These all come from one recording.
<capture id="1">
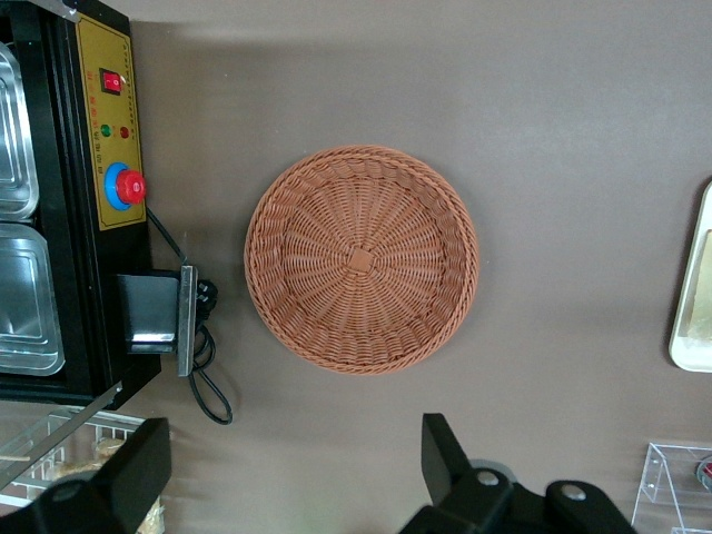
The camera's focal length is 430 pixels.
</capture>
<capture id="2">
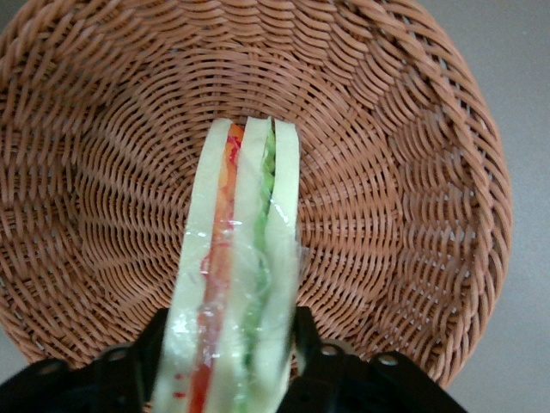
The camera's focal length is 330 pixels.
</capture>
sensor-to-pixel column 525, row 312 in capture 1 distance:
589 mm.
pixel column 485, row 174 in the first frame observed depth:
549 mm.
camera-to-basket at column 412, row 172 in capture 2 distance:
185 mm.
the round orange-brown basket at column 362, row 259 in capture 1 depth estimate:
575 mm.
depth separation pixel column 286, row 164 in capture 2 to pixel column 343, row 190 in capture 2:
34 mm.
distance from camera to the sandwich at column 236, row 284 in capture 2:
143 mm.
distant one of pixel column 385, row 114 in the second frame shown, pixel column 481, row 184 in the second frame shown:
Pixel column 385, row 114 in the second frame shown.
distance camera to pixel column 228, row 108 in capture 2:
199 mm.
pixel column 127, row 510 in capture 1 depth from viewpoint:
114 mm.
